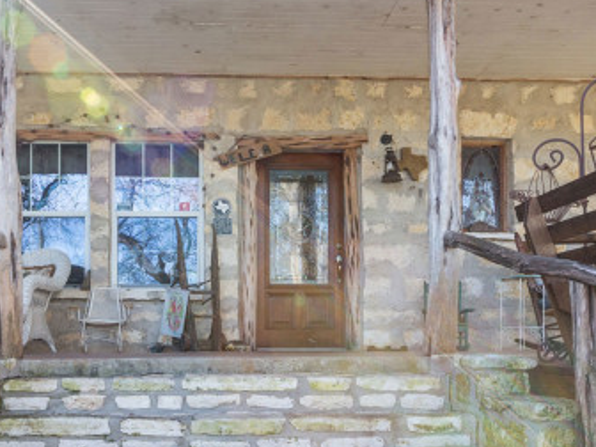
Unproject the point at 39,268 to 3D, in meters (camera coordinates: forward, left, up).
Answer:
(6.68, 2.15, -0.37)

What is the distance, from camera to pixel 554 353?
5.42 meters

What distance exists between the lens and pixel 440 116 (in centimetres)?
463

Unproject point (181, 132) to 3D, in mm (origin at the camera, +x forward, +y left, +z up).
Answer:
(7366, 1062, 833)

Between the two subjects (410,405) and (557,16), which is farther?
(557,16)

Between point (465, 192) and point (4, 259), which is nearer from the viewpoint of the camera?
point (4, 259)

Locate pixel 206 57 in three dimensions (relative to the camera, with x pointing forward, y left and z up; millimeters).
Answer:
(6851, 778, 1407)

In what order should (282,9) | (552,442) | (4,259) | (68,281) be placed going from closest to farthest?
1. (552,442)
2. (4,259)
3. (282,9)
4. (68,281)

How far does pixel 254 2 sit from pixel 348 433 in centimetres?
298

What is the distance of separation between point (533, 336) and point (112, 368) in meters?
4.73

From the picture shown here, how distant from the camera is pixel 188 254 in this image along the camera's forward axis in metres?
7.51

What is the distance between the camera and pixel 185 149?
24.7 feet

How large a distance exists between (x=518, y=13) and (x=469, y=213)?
247 centimetres

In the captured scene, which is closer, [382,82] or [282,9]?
[282,9]

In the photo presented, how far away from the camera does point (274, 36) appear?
6352mm

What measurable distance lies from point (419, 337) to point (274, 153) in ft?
6.84

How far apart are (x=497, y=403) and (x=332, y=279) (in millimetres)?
3976

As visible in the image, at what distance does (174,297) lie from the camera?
705cm

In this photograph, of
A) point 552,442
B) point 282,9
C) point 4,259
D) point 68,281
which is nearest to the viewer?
point 552,442

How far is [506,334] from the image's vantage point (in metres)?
7.69

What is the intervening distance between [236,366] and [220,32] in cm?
281

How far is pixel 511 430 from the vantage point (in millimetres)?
3724

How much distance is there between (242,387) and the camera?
427 cm
